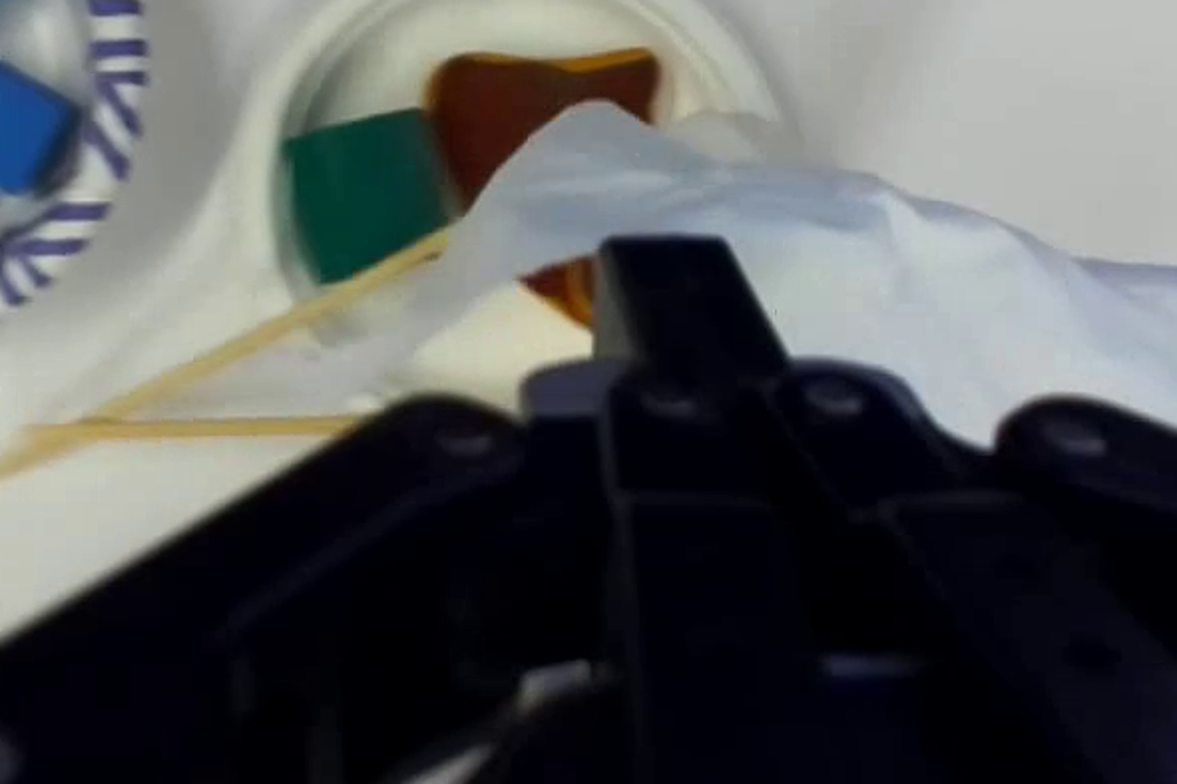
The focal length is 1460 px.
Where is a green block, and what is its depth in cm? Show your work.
Position in the image: (361, 166)
Edges: (292, 213), (440, 179)
Size in the image = sqrt((440 - 292)^2 + (213 - 179)^2) = 152 px
Actual size: about 4.0 cm
Depth = focal length * actual size / size in the image = 1460 * 4.0 / 152 = 38.4 cm
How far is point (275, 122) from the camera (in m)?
0.401
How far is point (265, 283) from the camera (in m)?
0.407
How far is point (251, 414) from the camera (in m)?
0.415
